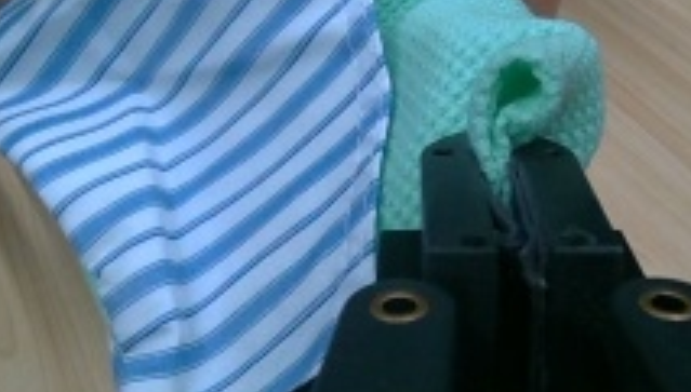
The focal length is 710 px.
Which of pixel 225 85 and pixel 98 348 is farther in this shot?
pixel 98 348

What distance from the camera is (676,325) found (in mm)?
63

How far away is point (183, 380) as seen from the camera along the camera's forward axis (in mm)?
106

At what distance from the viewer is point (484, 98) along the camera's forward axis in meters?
0.098

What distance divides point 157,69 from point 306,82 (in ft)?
0.100

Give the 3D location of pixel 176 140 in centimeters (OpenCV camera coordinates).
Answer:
(-3.0, -1.0, 13.4)

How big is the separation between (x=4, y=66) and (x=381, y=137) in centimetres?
7.0

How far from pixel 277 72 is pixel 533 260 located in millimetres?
68

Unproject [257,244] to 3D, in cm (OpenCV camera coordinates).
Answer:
(-1.4, 0.8, 11.7)

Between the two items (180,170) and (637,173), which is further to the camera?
(637,173)

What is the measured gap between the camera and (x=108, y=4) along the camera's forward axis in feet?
0.437

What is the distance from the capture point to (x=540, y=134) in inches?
3.92

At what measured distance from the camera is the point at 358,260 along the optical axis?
0.112 metres

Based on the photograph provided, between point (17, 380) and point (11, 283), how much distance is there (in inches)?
1.71

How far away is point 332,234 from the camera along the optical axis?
11.5 cm

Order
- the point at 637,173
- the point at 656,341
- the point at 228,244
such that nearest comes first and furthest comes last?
1. the point at 656,341
2. the point at 228,244
3. the point at 637,173

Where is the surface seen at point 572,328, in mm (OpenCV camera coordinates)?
(24, 14, 72)

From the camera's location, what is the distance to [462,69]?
10.1 centimetres

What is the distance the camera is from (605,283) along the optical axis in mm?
71

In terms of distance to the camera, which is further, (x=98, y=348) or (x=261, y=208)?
(x=98, y=348)

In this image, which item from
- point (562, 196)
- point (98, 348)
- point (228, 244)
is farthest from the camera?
point (98, 348)
